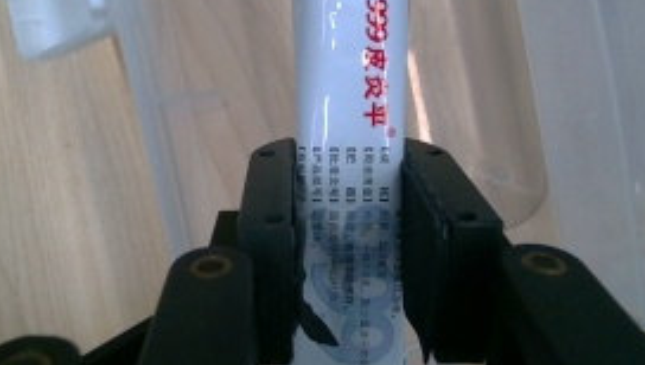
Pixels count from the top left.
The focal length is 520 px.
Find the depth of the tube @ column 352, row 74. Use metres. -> Seen from the camera, the tube @ column 352, row 74 lies at a depth of 0.088 metres.
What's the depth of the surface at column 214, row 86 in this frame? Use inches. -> Relative to the camera, the surface at column 214, row 86 sits at a depth of 9.5 inches.
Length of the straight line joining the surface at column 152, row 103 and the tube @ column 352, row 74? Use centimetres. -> Measured point to point, the surface at column 152, row 103 and the tube @ column 352, row 74 are 17.4 centimetres apart.
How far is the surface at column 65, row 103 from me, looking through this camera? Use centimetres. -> The range from the camera to the surface at column 65, row 103 is 23.2 centimetres.
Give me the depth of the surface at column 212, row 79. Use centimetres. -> From the lens, the surface at column 212, row 79 is about 24.2 centimetres away.
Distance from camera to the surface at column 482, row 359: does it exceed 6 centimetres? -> Yep
